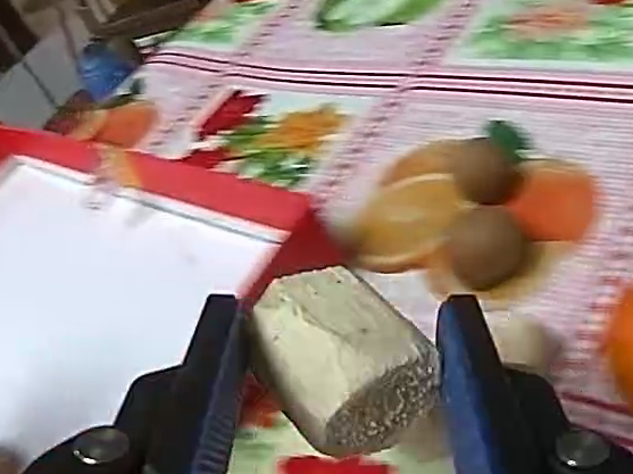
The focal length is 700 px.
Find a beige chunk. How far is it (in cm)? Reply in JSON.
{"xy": [347, 364], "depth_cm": 10.6}
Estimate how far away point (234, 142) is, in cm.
33.1
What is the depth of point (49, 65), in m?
3.123
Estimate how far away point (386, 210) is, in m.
0.251
